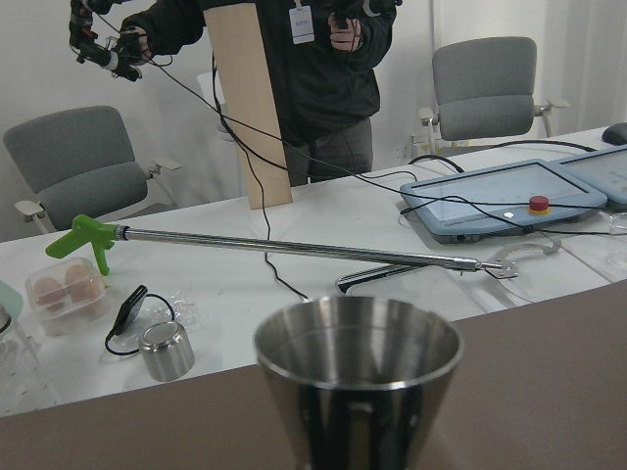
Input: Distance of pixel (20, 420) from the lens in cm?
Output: 38.5 cm
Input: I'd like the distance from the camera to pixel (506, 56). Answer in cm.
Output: 198.6 cm
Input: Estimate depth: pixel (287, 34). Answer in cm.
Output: 118.4 cm
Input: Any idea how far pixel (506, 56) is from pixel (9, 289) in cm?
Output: 205.5 cm
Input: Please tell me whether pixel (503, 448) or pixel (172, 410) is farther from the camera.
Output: Pixel (172, 410)
